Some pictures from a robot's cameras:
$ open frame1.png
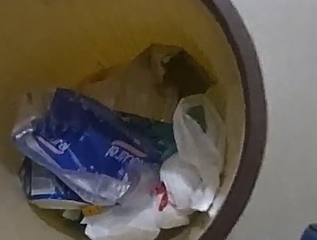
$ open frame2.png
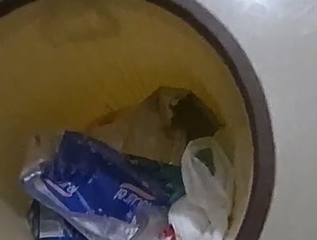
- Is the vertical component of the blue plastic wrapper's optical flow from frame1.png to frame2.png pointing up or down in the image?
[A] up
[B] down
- [B]
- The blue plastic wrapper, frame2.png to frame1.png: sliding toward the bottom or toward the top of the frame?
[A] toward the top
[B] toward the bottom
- [A]
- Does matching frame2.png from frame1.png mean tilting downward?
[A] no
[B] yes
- [A]
